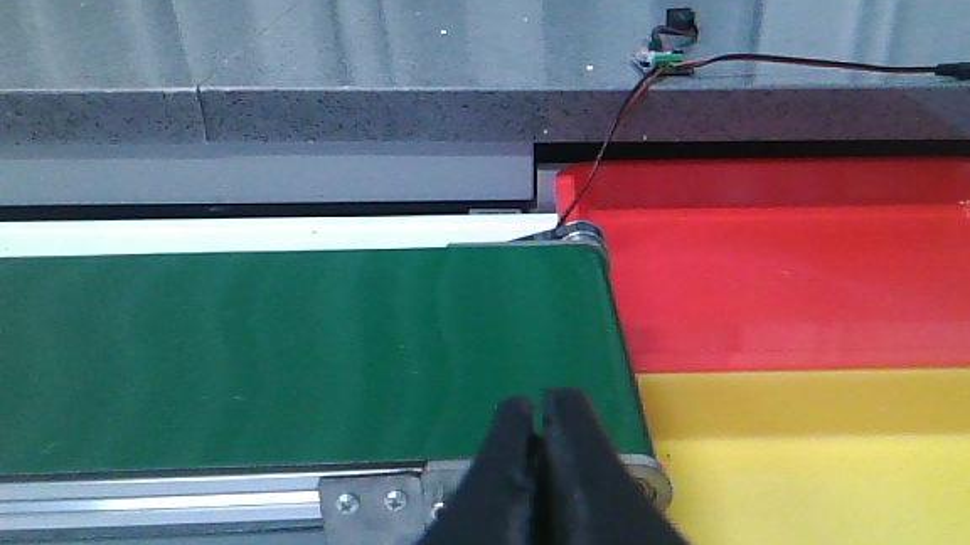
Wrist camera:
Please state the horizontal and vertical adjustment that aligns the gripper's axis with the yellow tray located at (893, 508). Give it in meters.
Shift 0.143 meters right and 0.155 meters down.
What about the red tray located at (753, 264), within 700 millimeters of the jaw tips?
Yes.
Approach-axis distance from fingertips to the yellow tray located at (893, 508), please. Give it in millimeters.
Still 185 millimeters.
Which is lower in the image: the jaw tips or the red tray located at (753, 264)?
The jaw tips are lower in the image.
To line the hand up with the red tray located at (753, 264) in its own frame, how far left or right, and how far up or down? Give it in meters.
It's 0.135 meters right and 0.135 meters down in the gripper's frame.
